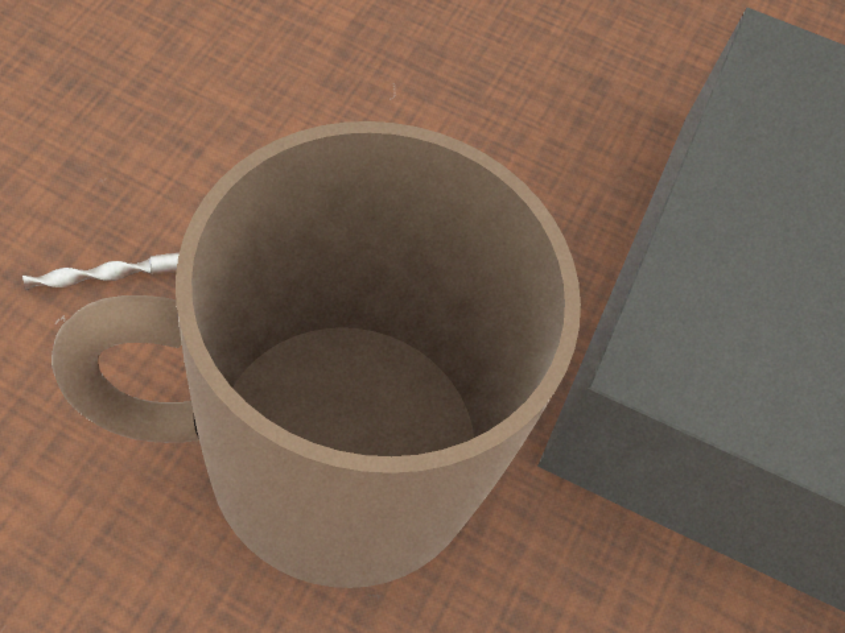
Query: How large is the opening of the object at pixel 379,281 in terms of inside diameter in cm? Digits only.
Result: 7.3
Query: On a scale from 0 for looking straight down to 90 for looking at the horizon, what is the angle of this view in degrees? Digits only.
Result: 30
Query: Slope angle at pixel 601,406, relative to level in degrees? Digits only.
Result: 90
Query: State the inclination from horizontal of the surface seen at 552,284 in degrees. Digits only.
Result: 90
